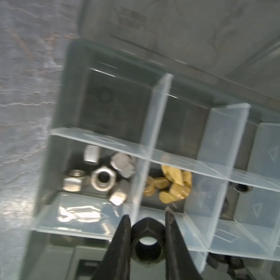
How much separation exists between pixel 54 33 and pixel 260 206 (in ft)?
0.910

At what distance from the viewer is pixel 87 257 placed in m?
0.175

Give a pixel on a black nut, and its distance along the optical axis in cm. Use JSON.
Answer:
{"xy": [147, 227], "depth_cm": 8.6}

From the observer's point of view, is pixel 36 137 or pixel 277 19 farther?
pixel 277 19

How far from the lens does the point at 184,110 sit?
18.0 cm

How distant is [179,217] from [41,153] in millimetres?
166

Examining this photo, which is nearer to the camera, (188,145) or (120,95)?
(120,95)

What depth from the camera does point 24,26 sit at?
14.8 cm

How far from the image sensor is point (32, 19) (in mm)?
148

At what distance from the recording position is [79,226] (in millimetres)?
130

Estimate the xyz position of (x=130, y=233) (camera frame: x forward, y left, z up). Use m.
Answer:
(0.090, 0.005, -0.049)

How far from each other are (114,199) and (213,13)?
219 mm

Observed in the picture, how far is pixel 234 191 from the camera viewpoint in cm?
20.5

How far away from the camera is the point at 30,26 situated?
14.9 centimetres

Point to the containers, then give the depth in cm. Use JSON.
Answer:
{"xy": [156, 116], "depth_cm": 12.5}

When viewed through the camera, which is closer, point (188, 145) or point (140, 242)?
point (140, 242)

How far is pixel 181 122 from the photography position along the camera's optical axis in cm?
18.1

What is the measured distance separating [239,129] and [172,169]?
0.232ft

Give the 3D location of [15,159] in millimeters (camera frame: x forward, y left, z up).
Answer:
(161, 124, -18)
